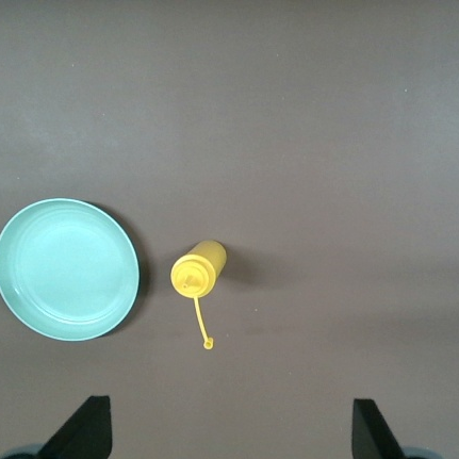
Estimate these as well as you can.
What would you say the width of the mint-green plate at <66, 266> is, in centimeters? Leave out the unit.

19.9

